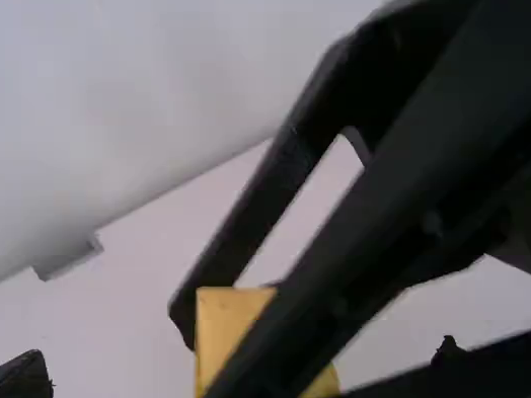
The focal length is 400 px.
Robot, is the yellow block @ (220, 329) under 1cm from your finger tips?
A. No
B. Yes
A
